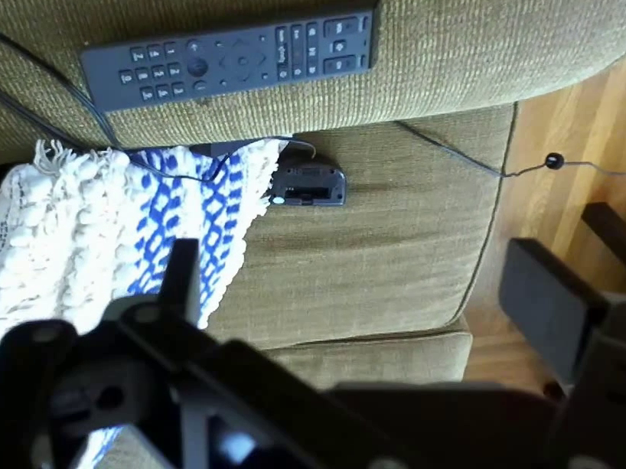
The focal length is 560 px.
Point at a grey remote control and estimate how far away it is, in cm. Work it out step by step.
Position in the image: (147, 72)
Edge pixels: (87, 84), (373, 33)
Apparent size = √((373 - 87)² + (84 - 33)²) = 291 px
True size ≈ 17.1 cm
Depth = focal length × true size / apparent size = 560 × 17.1 / 291 = 32.9 cm
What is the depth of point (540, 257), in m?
0.141
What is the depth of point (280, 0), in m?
0.333
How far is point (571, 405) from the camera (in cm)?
8.0
